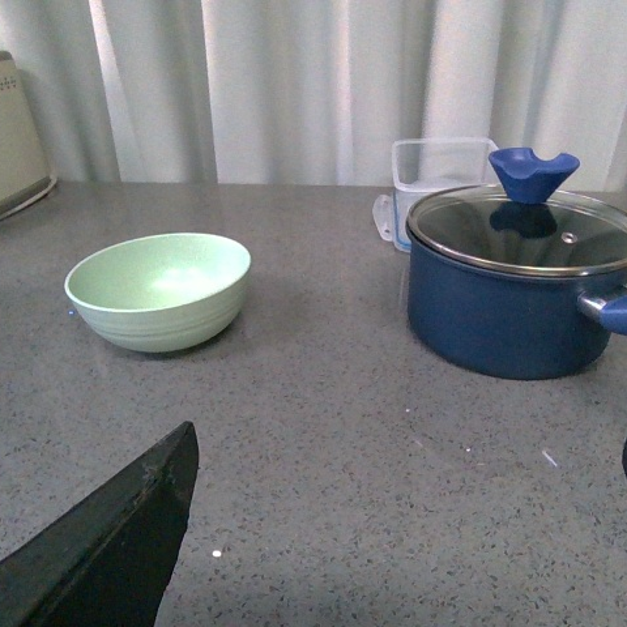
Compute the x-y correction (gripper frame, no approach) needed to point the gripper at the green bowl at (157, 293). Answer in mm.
183 millimeters left; 137 millimeters down

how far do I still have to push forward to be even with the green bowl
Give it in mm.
327 millimeters

